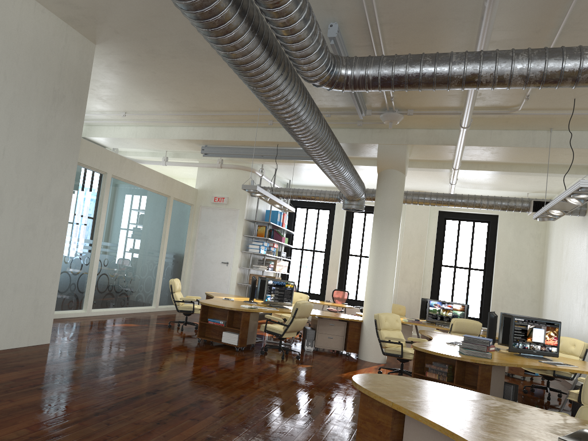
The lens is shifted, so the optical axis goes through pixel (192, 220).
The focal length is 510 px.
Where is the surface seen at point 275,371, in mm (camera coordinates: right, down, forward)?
(1215, 2214, 7451)

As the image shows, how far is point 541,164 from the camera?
10764mm

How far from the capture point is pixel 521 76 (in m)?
4.45

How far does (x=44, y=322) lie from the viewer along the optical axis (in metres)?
7.15

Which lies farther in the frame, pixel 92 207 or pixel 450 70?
pixel 92 207

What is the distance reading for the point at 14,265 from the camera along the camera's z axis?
6539mm

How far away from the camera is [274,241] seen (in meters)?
14.9

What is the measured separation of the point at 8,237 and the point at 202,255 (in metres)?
8.63

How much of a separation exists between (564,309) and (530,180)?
10.1 feet

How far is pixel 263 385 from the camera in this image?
6464 mm

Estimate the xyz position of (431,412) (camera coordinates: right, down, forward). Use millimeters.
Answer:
(1455, 1165, 3097)

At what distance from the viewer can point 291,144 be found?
35.4 feet

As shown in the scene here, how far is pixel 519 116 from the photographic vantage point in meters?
8.17

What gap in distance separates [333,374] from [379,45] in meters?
4.81

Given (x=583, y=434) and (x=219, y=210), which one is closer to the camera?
(x=583, y=434)

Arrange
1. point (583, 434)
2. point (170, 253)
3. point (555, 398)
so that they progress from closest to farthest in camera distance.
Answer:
point (583, 434), point (555, 398), point (170, 253)

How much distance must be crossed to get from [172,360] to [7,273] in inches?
101

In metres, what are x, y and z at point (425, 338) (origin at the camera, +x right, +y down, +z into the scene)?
(4.18, 2.12, 9.13)

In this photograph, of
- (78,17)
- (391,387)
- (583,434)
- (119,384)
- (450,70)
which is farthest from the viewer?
(78,17)

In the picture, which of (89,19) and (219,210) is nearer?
(89,19)

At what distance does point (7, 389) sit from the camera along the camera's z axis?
487 cm

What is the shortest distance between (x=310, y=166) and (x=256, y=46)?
9107 mm

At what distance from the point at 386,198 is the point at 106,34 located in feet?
19.9
